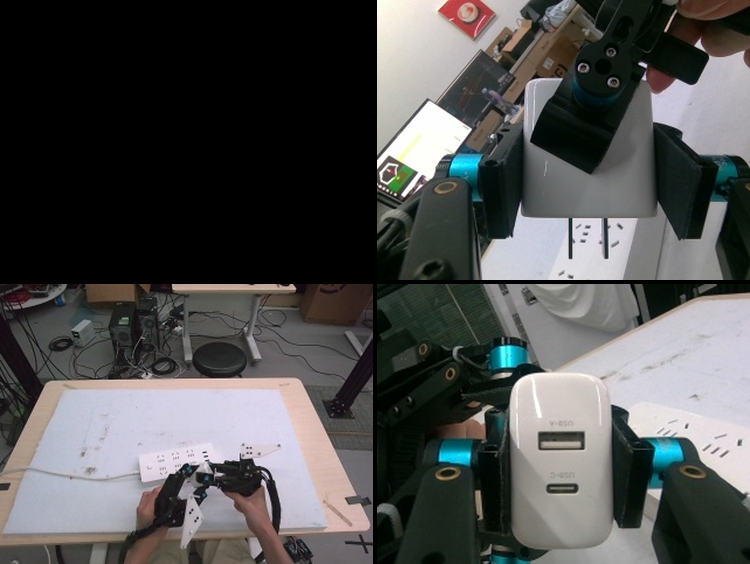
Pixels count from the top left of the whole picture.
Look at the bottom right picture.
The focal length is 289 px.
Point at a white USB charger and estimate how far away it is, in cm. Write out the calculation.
Location: (559, 477)
Opposite edges: (559, 373), (562, 548)
Size in pixels = √((562 − 559)² + (548 − 373)²) = 175 px
Real size ≈ 5.7 cm
Depth = focal length × real size ÷ size in pixels = 289 × 5.7 ÷ 175 = 9.4 cm
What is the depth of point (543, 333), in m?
1.662
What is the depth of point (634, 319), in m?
1.713
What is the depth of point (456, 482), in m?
0.073
